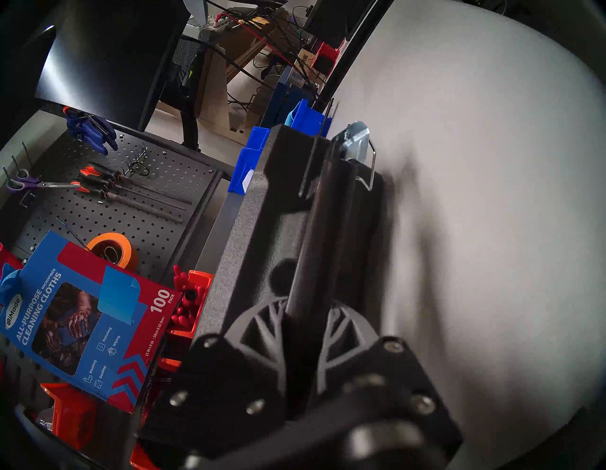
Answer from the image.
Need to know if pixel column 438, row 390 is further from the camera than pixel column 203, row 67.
No
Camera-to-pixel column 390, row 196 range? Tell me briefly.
Around 19.5 cm.
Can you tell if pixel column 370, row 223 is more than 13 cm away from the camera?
Yes
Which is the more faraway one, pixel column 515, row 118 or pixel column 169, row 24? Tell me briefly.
Pixel column 169, row 24, I'd say.
